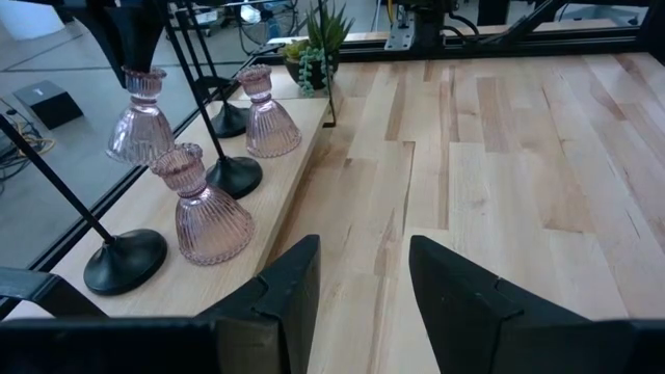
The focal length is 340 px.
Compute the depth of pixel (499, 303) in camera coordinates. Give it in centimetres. Estimated at 6.3 cm.
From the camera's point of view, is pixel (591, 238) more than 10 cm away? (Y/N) Y
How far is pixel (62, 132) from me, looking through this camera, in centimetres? Depth: 258.4 cm.
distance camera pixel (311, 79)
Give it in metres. 0.580 m.
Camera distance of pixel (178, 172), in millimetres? About 246 mm from the camera.
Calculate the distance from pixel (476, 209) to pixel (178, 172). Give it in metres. Looks like 0.287 m.
